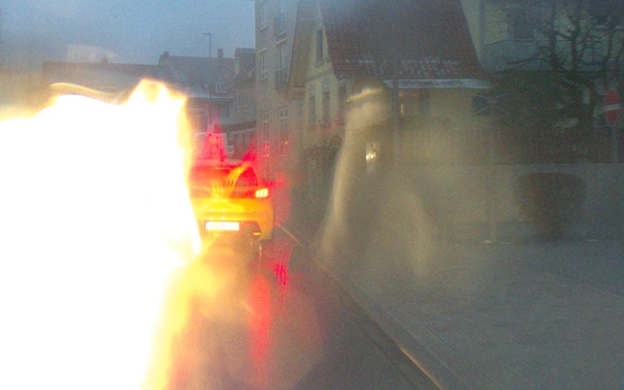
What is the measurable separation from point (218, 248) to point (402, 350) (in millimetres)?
6195

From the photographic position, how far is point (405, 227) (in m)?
18.2

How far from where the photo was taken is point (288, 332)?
7759 mm

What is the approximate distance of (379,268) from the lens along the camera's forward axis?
11.7m

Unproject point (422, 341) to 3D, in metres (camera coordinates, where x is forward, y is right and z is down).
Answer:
(7.34, 0.90, 1.14)

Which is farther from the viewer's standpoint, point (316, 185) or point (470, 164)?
point (316, 185)

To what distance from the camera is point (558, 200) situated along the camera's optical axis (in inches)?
575

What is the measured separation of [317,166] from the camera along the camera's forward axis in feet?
91.9

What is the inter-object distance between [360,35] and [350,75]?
207 centimetres

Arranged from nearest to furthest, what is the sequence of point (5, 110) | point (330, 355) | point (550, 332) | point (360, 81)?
1. point (330, 355)
2. point (550, 332)
3. point (5, 110)
4. point (360, 81)

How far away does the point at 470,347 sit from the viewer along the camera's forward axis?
7.08 metres

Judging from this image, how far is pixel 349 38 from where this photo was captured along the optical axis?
3065cm

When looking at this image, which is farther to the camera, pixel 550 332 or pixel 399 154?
pixel 399 154

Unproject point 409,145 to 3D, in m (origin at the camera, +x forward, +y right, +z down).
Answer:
(18.49, 2.03, -0.99)

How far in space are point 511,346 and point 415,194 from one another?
11.5 meters

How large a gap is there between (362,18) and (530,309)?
23883 millimetres

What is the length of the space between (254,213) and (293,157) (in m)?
31.8

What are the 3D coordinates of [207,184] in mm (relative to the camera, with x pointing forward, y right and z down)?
(13046, -1573, -144)

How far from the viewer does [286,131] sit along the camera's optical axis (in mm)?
46059

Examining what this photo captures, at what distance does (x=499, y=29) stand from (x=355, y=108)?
19.2 feet

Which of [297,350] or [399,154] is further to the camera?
[399,154]

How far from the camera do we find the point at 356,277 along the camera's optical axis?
440 inches

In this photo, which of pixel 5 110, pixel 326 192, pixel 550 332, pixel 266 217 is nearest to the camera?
pixel 550 332
